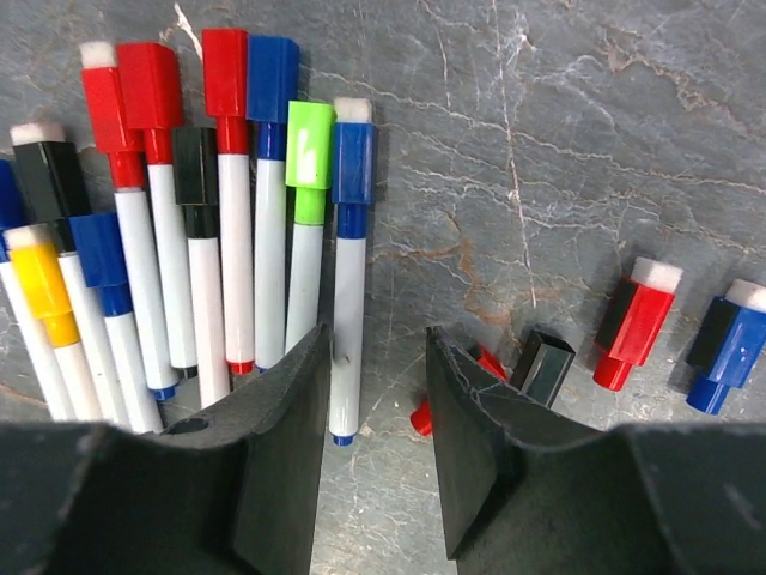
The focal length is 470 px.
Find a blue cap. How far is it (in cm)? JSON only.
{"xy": [272, 54], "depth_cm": 12.8}
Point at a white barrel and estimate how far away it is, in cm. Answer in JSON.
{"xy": [46, 368], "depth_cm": 16.2}
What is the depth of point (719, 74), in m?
0.130
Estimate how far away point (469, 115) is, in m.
0.139
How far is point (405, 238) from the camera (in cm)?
14.9
